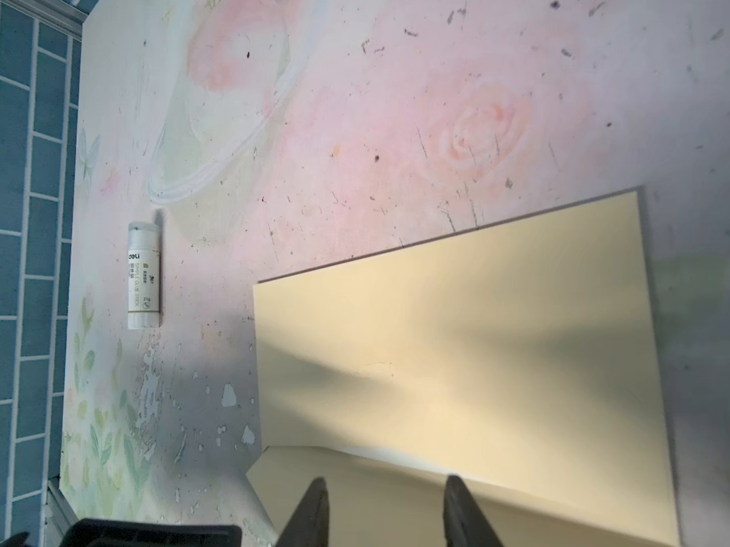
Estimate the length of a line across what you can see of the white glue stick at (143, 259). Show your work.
Physical size ≈ 9.6 cm
Opposite edges: (143, 222), (143, 328)
Size in the image = 328 - 222 = 106 px
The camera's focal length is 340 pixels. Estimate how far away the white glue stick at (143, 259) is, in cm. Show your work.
Depth = focal length · physical size / size in the image = 340 · 9.6 / 106 = 30.8 cm
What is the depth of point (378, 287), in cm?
18.0
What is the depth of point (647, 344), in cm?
11.5
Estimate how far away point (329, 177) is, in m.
0.20
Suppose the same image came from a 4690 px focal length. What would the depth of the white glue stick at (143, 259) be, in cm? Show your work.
Depth = focal length · physical size / size in the image = 4690 · 9.6 / 106 = 424.8 cm
